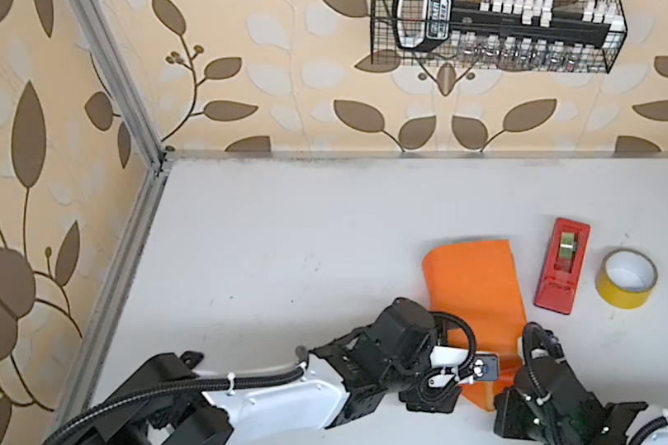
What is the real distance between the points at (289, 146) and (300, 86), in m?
0.159
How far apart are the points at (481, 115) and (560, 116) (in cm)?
15.1
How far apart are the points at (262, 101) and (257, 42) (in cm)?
13.5
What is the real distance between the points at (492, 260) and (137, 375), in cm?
62.6
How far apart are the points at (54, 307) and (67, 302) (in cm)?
3.3
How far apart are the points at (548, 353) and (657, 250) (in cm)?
39.4
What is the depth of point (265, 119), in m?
1.192
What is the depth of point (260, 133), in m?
1.219
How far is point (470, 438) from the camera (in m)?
0.892
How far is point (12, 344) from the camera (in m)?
0.849
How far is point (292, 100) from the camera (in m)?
1.157
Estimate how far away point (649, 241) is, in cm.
109.4
